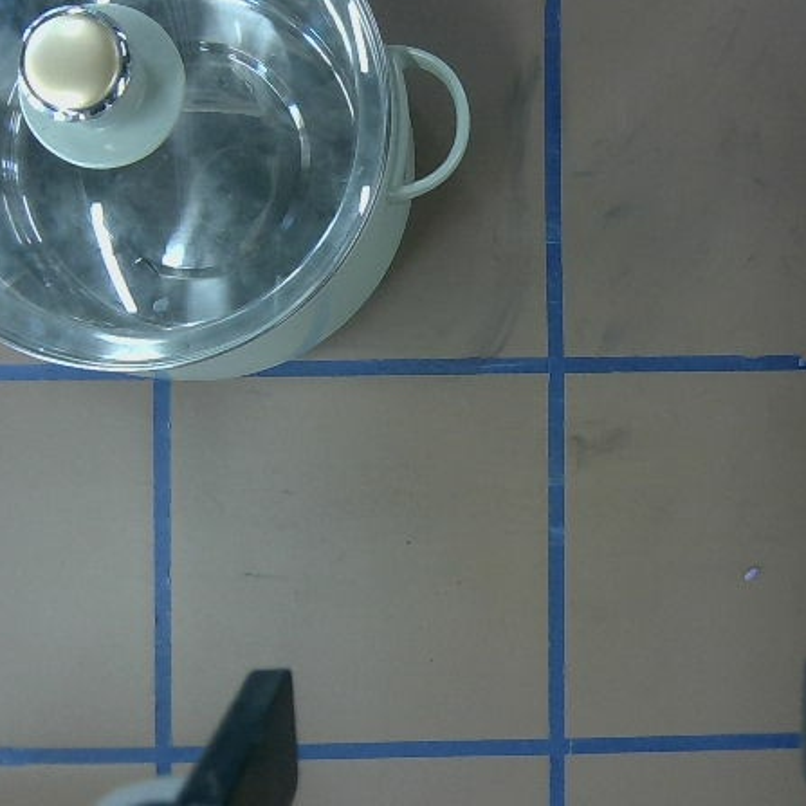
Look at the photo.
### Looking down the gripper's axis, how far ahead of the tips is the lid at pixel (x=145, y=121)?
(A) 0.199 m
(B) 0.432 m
A

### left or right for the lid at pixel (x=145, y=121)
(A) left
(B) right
A

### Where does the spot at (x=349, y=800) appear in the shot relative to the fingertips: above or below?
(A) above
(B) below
B

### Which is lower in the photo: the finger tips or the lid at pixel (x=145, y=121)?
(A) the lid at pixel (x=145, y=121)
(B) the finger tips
B

